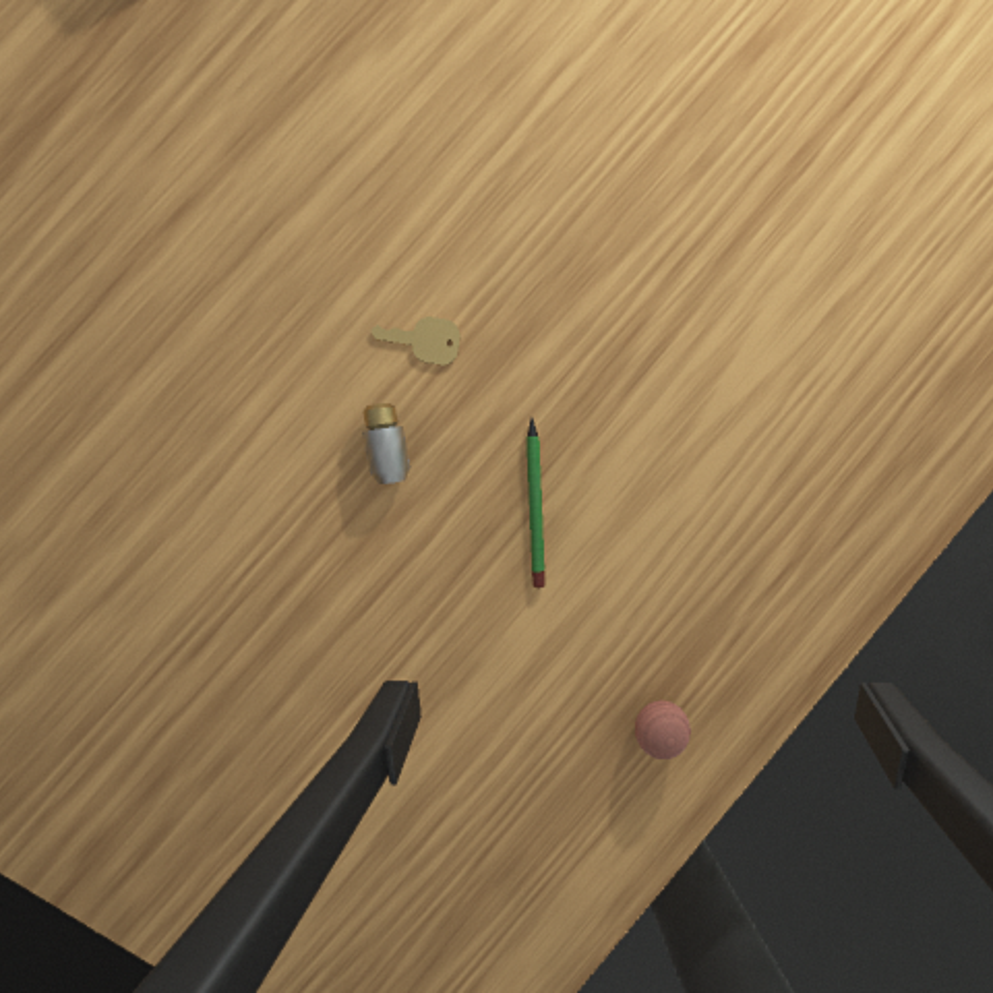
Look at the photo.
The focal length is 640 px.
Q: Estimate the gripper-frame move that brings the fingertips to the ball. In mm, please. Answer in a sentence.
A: You'd move 35 millimetres right, 177 millimetres down and 196 millimetres forward.
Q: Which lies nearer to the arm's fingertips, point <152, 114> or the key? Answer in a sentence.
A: It would be the key.
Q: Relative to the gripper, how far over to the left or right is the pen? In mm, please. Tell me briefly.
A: Looks like 43 millimetres left.
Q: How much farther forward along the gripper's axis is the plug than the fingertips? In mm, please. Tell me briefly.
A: The plug: 224 millimetres.
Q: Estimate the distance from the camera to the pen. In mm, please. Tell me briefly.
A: Looks like 382 millimetres.
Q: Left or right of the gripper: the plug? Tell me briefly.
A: Left, that's it.
